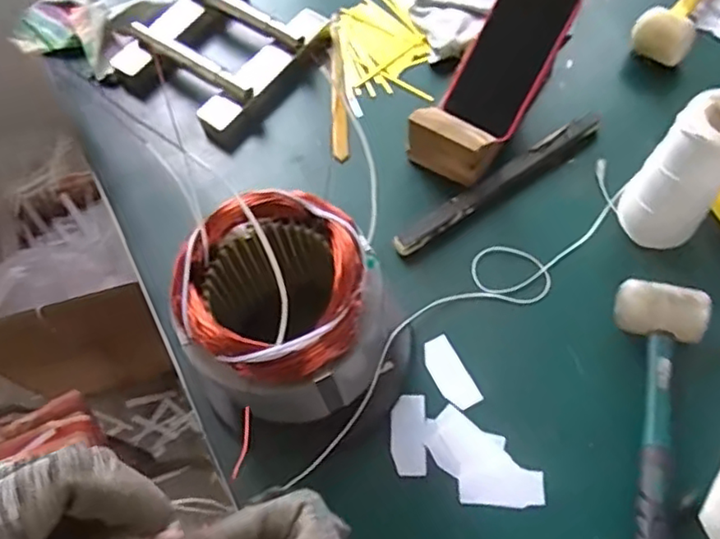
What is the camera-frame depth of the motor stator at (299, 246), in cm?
51.7
